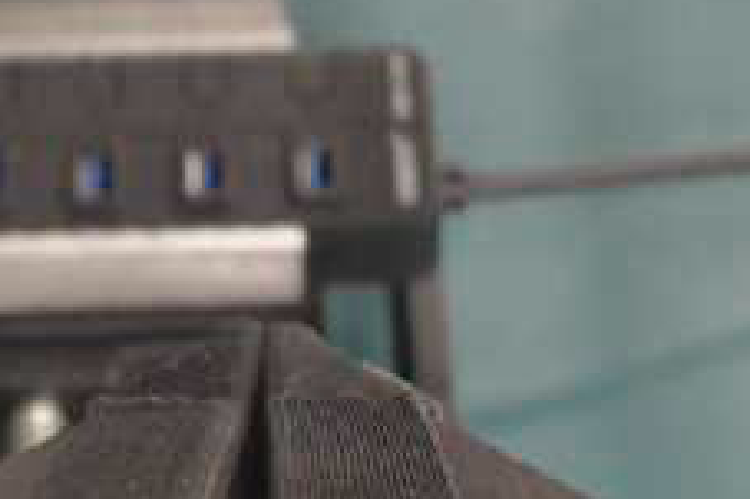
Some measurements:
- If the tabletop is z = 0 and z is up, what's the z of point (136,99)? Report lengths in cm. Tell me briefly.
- Its height is 5 centimeters.
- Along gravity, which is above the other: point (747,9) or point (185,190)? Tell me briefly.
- Point (185,190) is higher.
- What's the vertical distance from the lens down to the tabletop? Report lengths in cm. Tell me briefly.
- It's 36 centimeters up.
